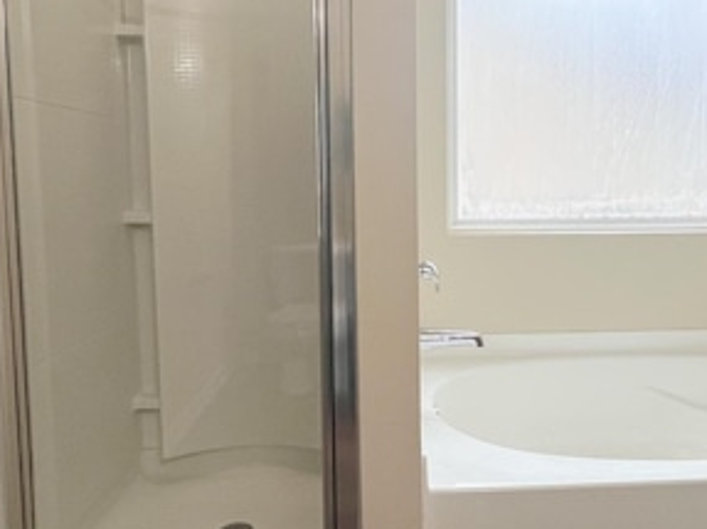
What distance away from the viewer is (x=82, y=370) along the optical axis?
6.57 feet

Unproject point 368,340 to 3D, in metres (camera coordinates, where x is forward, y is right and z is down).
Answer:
(1.24, 0.04, 0.14)

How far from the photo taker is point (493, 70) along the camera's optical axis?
227 cm

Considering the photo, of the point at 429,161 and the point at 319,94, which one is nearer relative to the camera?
the point at 319,94

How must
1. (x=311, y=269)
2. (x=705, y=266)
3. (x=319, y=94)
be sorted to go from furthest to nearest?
1. (x=705, y=266)
2. (x=311, y=269)
3. (x=319, y=94)

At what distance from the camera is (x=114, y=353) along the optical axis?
2167 millimetres

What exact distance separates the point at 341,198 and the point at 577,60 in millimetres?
1375

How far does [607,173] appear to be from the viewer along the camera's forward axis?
2300mm

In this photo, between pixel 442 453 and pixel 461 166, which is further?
pixel 461 166

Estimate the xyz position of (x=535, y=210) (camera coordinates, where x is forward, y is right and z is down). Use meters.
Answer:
(2.33, 0.71, -0.21)

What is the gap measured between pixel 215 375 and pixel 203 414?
0.48 feet

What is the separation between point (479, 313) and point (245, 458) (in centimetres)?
96

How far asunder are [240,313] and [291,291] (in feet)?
0.90

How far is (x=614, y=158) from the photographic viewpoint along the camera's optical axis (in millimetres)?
2289

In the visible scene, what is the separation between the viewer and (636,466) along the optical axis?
1396 mm

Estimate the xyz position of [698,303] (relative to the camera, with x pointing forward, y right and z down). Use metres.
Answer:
(2.24, 1.32, 0.15)

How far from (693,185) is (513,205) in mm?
714

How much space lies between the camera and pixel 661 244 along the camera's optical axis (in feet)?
7.31

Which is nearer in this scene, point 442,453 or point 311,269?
point 442,453

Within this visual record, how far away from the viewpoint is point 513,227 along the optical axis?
7.55 ft

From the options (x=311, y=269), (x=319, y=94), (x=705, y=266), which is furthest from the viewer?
(x=705, y=266)

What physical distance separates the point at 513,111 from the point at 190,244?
1252 millimetres

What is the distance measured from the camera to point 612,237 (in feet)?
7.34
